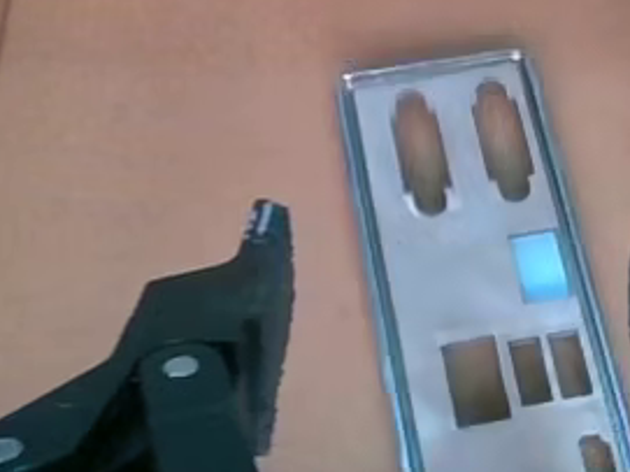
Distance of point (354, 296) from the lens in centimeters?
about 23.6 cm
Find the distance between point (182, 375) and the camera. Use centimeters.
about 12.0 cm
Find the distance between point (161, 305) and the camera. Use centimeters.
about 13.7 cm
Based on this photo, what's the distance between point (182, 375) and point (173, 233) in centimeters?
about 12.8 cm
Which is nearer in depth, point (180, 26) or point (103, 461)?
point (103, 461)
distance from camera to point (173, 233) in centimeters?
about 24.5 cm
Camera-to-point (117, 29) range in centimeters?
about 26.9 cm
